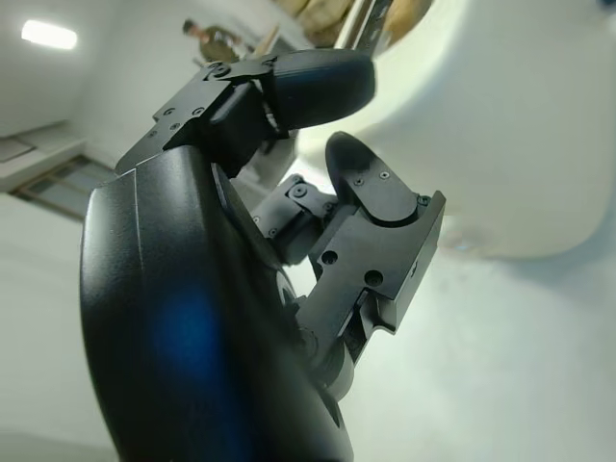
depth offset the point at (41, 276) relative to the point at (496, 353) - 2.13 meters
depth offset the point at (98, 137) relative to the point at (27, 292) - 1.65 meters
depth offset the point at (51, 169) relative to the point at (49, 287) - 1.02 meters
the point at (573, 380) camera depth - 0.14 meters
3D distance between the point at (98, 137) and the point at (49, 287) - 2.37 meters
